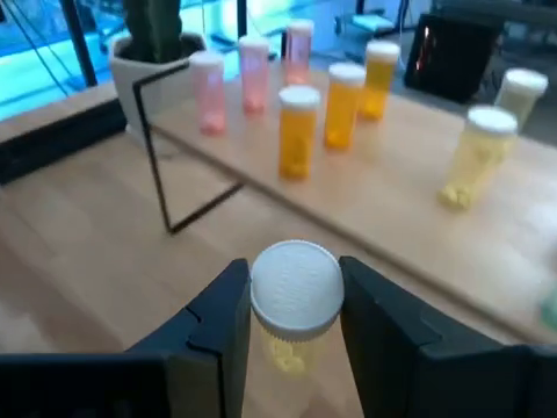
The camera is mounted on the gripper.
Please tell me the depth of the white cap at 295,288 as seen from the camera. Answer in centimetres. 9.7
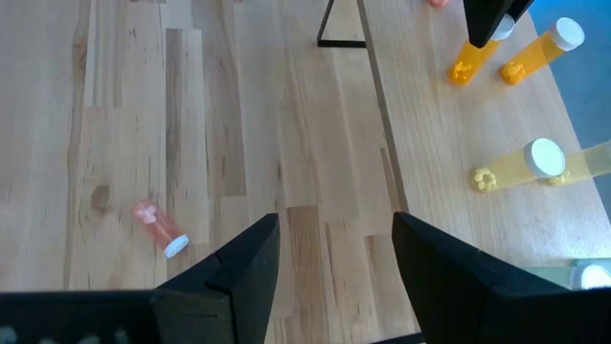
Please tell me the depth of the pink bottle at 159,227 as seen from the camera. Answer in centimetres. 33.3
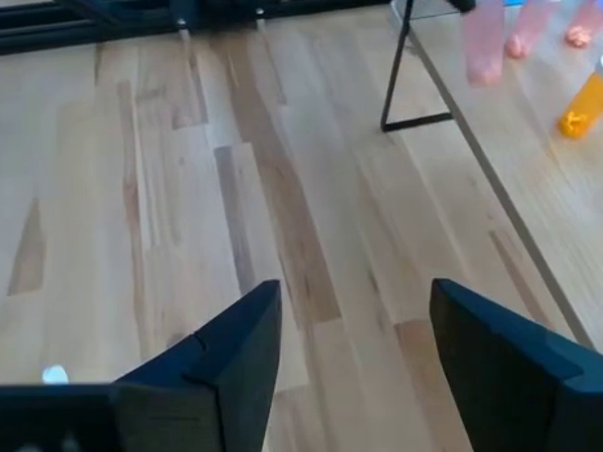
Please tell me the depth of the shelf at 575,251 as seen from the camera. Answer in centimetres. 26.9
